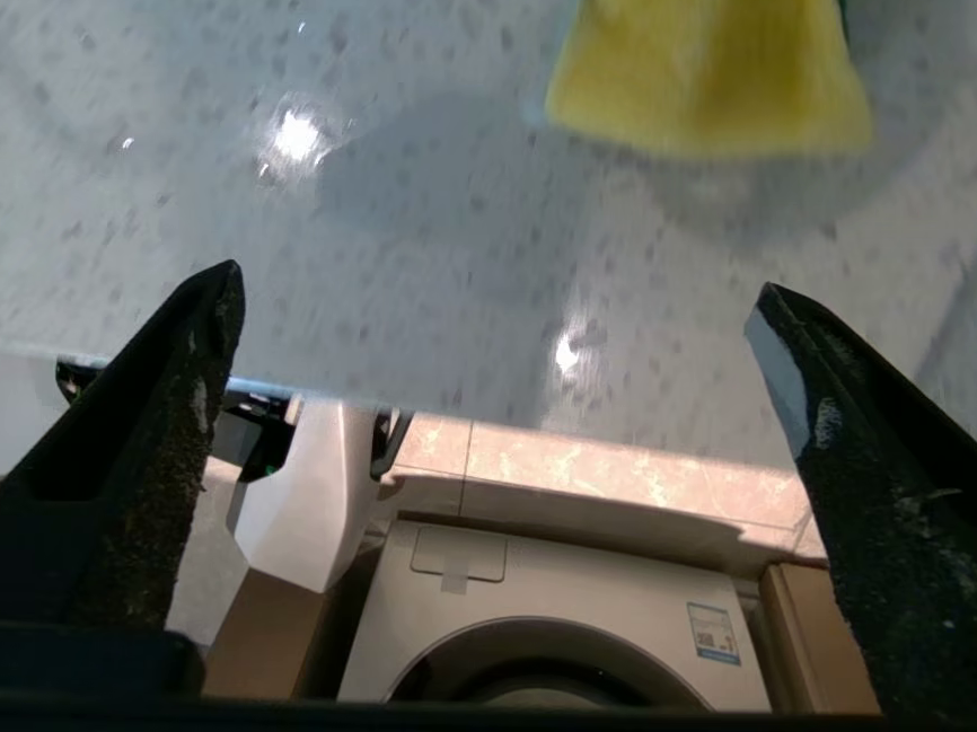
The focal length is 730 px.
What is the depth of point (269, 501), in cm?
108.9
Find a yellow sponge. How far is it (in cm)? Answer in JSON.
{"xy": [707, 43], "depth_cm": 11.3}
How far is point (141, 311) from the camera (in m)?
0.175
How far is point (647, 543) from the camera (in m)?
1.343
